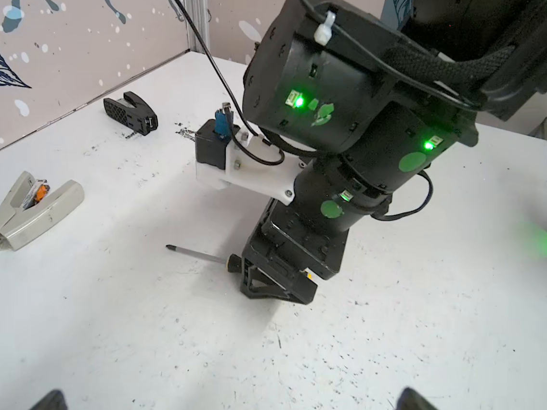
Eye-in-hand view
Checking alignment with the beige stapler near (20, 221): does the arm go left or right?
left
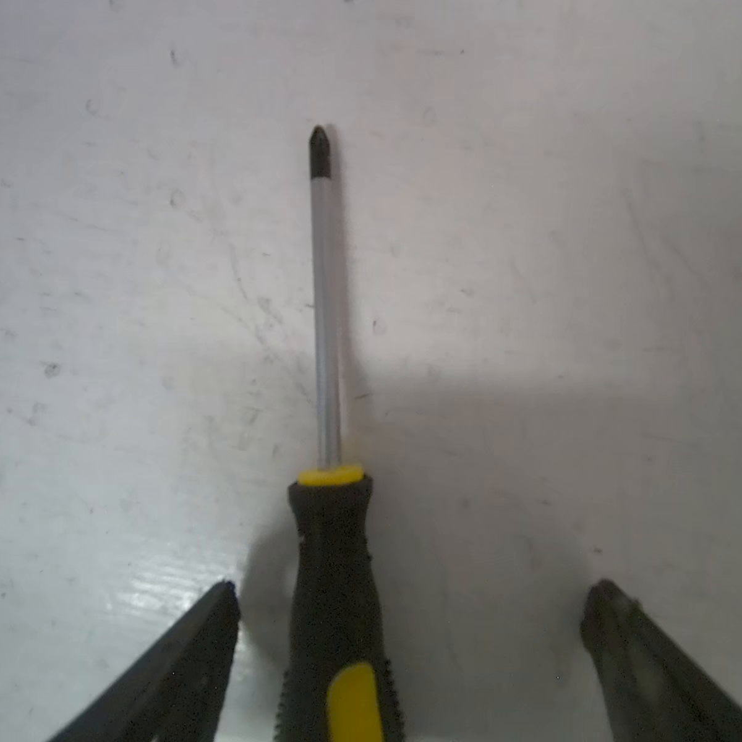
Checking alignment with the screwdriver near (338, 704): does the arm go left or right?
left
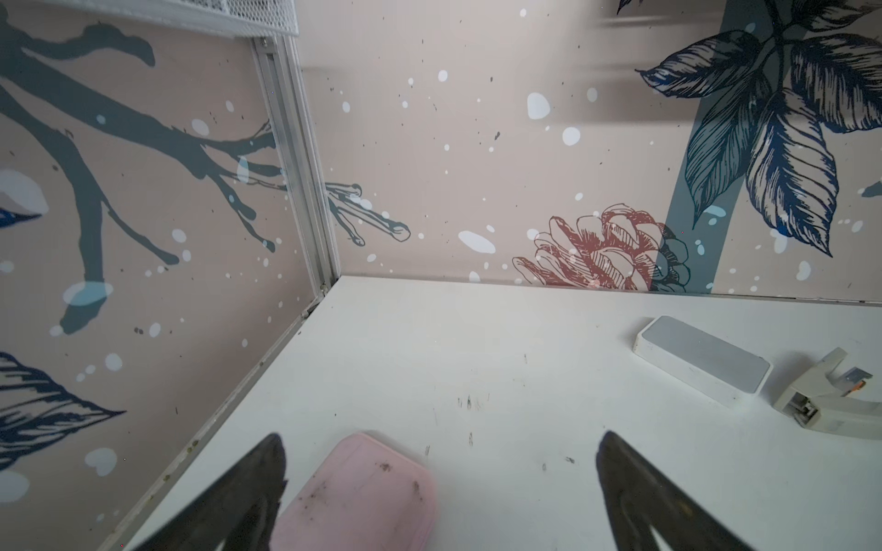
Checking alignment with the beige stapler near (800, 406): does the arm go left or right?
right
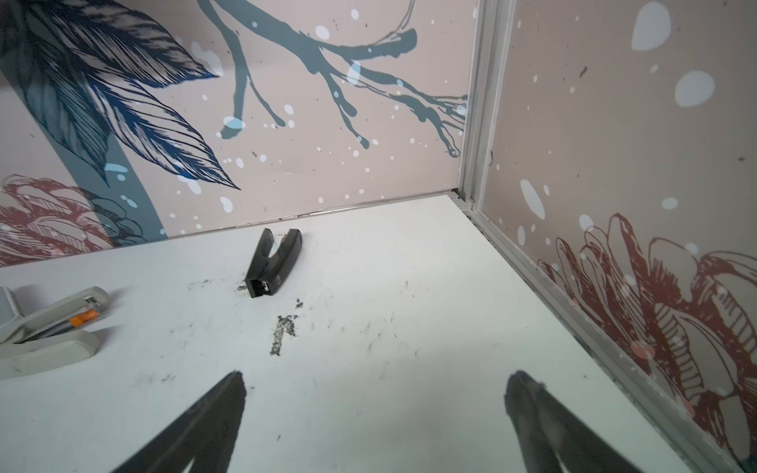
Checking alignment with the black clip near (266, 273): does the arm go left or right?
left
